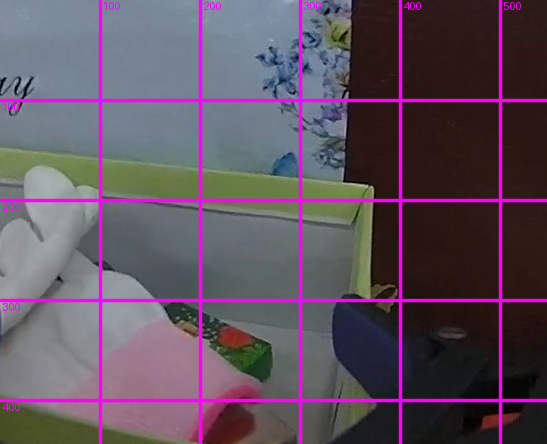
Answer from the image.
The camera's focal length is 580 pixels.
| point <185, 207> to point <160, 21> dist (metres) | 0.088 |
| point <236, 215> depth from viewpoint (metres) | 0.275 |
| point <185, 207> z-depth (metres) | 0.276 |
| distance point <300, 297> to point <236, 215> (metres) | 0.053 |
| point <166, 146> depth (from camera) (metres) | 0.275 |
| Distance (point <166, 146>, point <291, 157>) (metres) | 0.060 |
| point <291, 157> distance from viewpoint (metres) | 0.270 |
